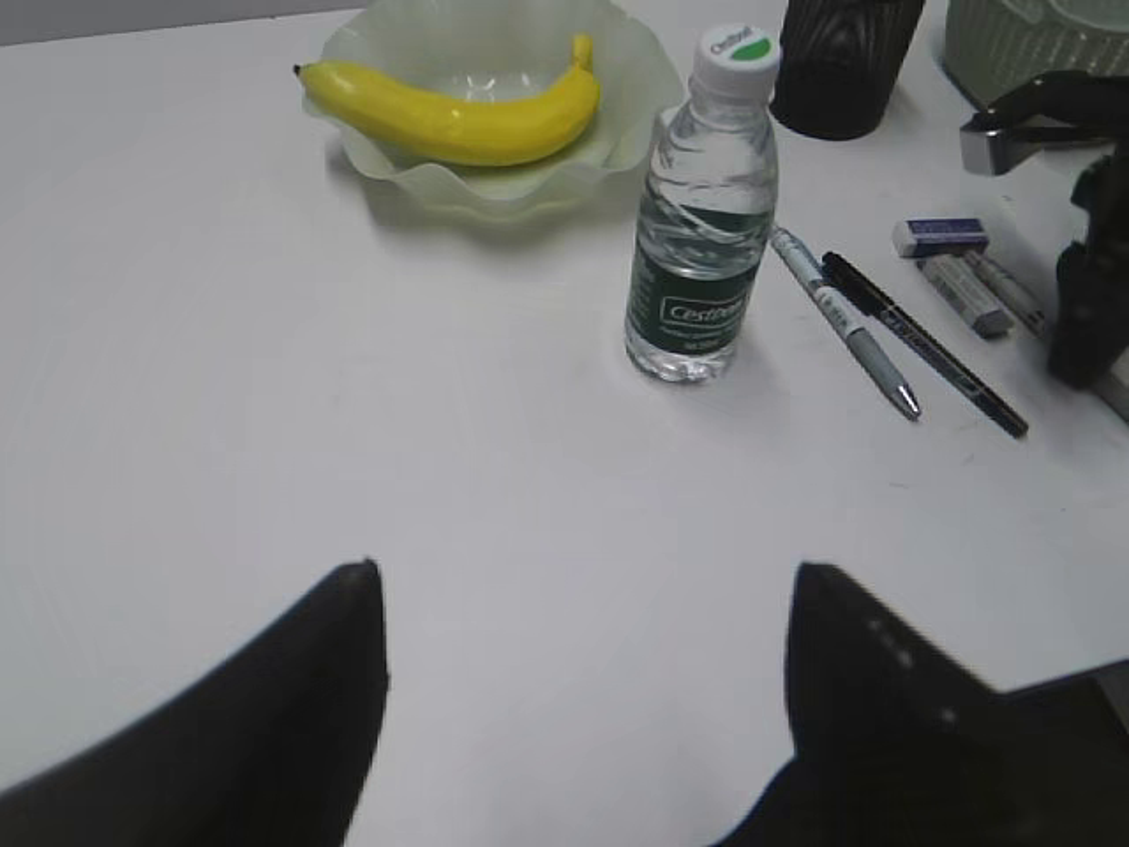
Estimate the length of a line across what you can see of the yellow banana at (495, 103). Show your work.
Physical span ≈ 15.6 cm
Edge pixels: (343, 120), (599, 93)
Span in the image = √((599 − 343)² + (120 − 93)²) = 257 px
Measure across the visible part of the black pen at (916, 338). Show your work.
Physical span ≈ 13.7 cm
Edge pixels: (823, 259), (1025, 432)
Span in the image = √((1025 − 823)² + (432 − 259)²) = 266 px
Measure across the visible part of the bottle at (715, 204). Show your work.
Physical span ≈ 5.5 cm
Edge pixels: (644, 188), (771, 218)
Span in the image = √((771 − 644)² + (218 − 188)²) = 130 px
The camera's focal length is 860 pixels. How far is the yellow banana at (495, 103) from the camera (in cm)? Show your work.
Distance from the camera = focal length × physical span ÷ span in the image = 860 × 15.6 ÷ 257 = 52.2 cm
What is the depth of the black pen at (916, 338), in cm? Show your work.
Distance from the camera = focal length × physical span ÷ span in the image = 860 × 13.7 ÷ 266 = 44.3 cm
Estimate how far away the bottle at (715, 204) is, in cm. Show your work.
Distance from the camera = focal length × physical span ÷ span in the image = 860 × 5.5 ÷ 130 = 36.4 cm
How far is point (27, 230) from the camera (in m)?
0.49
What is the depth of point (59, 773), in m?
0.07
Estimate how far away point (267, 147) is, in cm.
54.3
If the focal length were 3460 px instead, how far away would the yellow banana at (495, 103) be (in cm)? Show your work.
Distance from the camera = focal length × physical span ÷ span in the image = 3460 × 15.6 ÷ 257 = 210.0 cm
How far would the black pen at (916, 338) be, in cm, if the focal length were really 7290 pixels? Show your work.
Distance from the camera = focal length × physical span ÷ span in the image = 7290 × 13.7 ÷ 266 = 375.5 cm
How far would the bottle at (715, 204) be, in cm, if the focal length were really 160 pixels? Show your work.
Distance from the camera = focal length × physical span ÷ span in the image = 160 × 5.5 ÷ 130 = 6.8 cm
